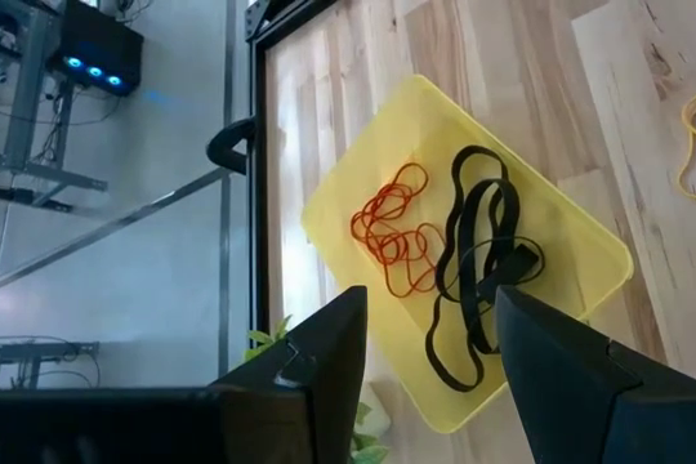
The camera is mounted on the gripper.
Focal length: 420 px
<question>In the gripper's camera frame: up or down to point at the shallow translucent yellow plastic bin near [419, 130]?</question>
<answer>up</answer>
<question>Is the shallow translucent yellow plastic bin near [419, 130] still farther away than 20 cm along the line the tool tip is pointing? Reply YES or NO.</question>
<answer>YES</answer>
